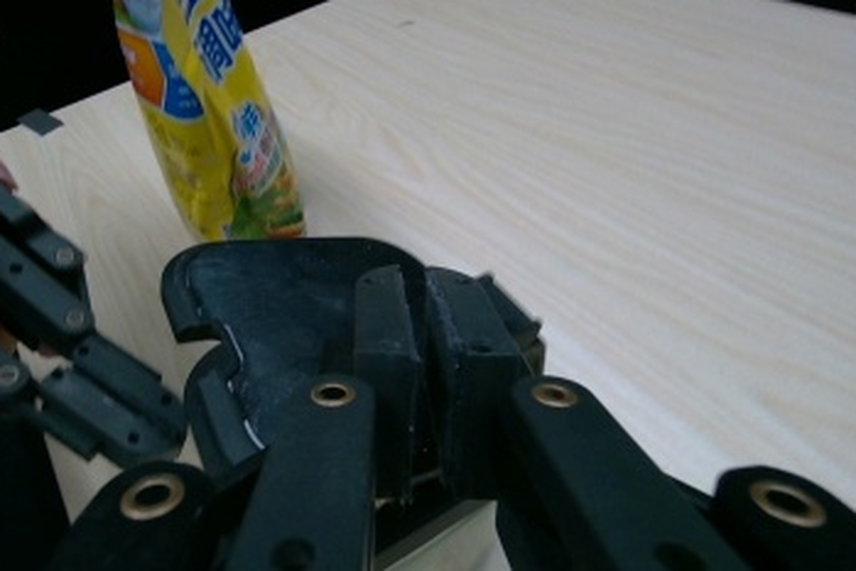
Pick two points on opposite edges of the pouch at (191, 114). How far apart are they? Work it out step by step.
Physical size ≈ 5.1 cm
Opposite edges: (147, 131), (262, 89)
Size in the image = sqrt((262 - 147)^2 + (131 - 89)^2) = 122 px
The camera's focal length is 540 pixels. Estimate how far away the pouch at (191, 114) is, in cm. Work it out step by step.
Depth = focal length * physical size / size in the image = 540 * 5.1 / 122 = 22.6 cm
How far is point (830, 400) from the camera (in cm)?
20.6
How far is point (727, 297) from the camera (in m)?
0.243
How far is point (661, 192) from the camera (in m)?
0.296
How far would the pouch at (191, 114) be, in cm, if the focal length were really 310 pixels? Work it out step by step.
Depth = focal length * physical size / size in the image = 310 * 5.1 / 122 = 13.0 cm
